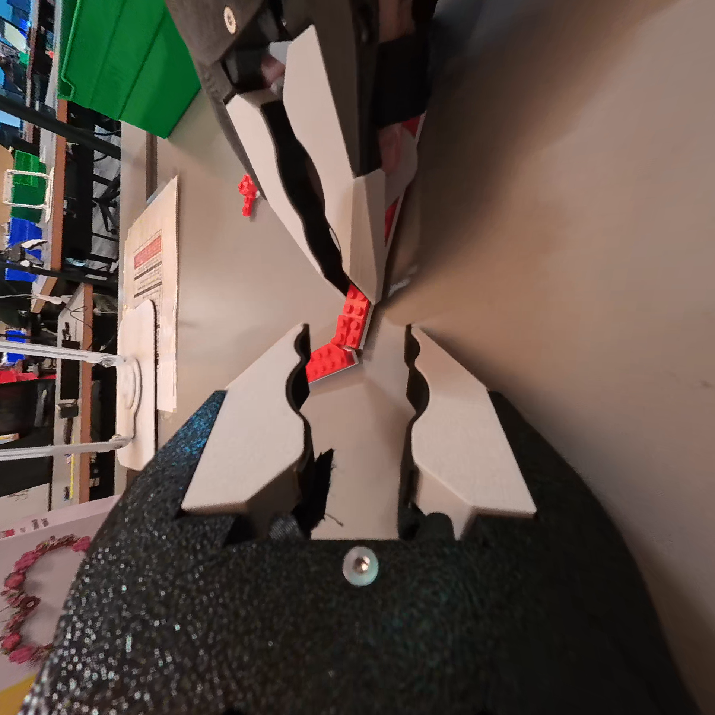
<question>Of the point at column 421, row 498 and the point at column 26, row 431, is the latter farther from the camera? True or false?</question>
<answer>True.</answer>
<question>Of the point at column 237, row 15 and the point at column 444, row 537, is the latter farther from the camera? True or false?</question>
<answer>False.</answer>
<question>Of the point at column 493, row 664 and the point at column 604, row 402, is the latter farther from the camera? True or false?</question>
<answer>True.</answer>
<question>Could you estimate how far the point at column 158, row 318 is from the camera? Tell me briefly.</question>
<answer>15 inches, roughly.</answer>
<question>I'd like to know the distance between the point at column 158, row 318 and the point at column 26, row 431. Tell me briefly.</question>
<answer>roughly 134 inches</answer>
